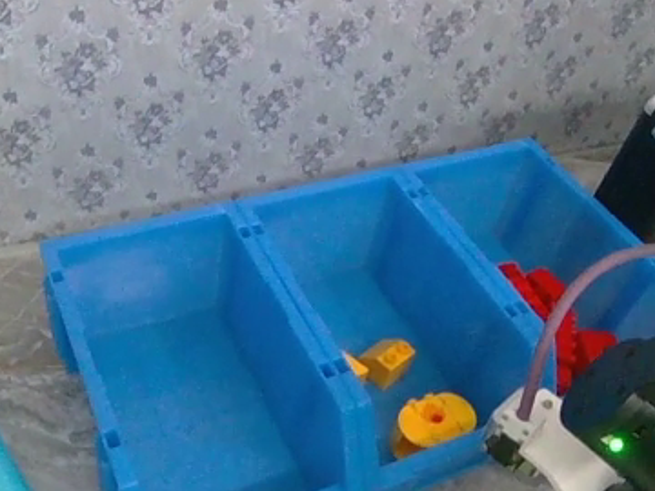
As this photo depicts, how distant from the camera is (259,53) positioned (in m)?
0.636

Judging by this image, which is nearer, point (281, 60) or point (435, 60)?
point (281, 60)

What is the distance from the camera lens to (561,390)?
0.596 metres

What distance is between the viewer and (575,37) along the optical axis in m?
0.792

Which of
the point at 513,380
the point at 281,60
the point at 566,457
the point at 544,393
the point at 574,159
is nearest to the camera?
the point at 566,457

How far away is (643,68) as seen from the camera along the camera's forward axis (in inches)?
34.50

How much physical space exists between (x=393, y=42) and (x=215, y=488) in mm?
437

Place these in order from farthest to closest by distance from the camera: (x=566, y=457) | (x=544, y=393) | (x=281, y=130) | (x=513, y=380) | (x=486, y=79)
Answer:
(x=486, y=79) > (x=281, y=130) > (x=513, y=380) > (x=544, y=393) > (x=566, y=457)

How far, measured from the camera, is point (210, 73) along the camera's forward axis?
2.066 feet

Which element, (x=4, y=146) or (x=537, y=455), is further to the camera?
(x=4, y=146)

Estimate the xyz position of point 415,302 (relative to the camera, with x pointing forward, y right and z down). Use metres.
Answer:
(0.624, 0.075, 0.050)

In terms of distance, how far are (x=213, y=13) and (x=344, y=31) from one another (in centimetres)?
13.0

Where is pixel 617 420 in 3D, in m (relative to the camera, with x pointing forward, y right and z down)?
(0.326, 0.129, 0.079)

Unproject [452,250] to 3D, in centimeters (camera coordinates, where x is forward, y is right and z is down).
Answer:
(56.5, 9.6, 0.4)

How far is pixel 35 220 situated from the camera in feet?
2.150

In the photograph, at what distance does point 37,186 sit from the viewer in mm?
630

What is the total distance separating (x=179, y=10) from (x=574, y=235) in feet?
1.290

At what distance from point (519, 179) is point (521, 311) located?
0.682 ft

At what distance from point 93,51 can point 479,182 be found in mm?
364

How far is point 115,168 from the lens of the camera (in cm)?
65.3

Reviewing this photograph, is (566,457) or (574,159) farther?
(574,159)

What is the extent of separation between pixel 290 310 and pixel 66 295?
0.502 feet

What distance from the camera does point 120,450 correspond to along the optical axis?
40.0cm
